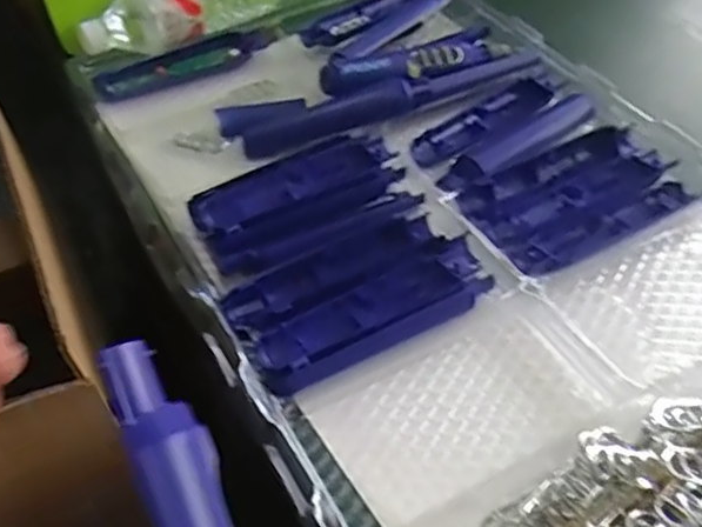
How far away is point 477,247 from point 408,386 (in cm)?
12.0

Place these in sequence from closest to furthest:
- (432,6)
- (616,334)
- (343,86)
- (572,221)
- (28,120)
(616,334), (572,221), (343,86), (432,6), (28,120)

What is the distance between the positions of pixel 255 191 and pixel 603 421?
0.30 metres

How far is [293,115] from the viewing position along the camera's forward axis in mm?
641

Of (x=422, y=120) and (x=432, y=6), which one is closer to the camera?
(x=422, y=120)

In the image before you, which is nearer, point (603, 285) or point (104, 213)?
point (603, 285)

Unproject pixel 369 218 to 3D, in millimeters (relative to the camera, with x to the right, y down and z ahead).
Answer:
(14, -35, 553)

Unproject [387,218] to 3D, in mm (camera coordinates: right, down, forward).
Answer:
(28, -35, 551)

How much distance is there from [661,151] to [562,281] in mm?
169

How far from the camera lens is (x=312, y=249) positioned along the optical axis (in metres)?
0.53

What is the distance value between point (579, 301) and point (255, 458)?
0.40 m

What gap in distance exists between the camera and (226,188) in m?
0.55

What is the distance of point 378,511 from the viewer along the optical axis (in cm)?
42.3

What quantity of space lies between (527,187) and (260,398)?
11.28 inches

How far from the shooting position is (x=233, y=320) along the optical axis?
500 millimetres

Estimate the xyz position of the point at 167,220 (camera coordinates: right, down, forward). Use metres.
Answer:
(-0.147, -0.034, 0.565)

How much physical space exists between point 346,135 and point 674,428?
33.2 cm

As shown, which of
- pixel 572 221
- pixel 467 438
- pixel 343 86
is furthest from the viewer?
pixel 343 86

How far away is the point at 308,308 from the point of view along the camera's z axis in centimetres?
48.9

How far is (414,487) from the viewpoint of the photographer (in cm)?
42.7

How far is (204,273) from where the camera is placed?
0.53m

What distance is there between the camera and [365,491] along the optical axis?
0.43 meters

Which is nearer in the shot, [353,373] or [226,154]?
[353,373]
